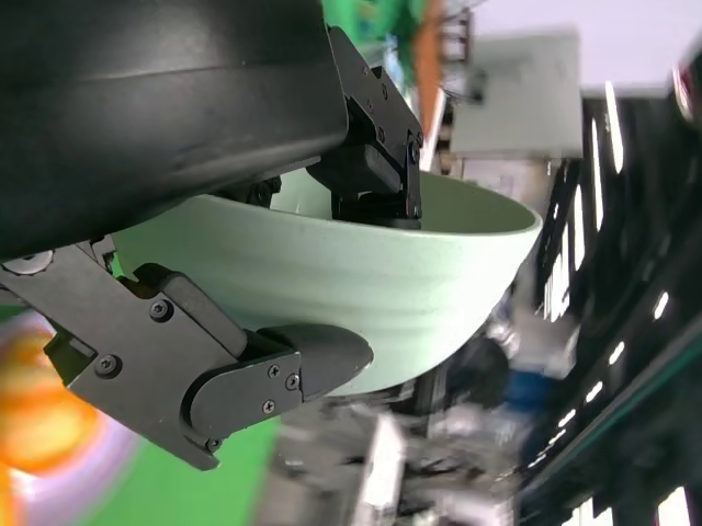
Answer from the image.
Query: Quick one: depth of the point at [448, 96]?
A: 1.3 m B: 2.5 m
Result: A
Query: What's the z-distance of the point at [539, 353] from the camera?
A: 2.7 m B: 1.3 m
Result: A
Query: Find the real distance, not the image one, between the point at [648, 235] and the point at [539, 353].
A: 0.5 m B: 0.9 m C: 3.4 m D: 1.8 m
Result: C
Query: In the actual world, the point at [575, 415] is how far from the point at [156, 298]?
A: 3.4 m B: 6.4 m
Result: B
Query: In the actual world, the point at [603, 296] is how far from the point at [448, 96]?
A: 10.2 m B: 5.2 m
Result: B
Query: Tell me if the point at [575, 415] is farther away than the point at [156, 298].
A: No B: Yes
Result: B
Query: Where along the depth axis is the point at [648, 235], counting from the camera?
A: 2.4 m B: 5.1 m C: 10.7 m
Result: B
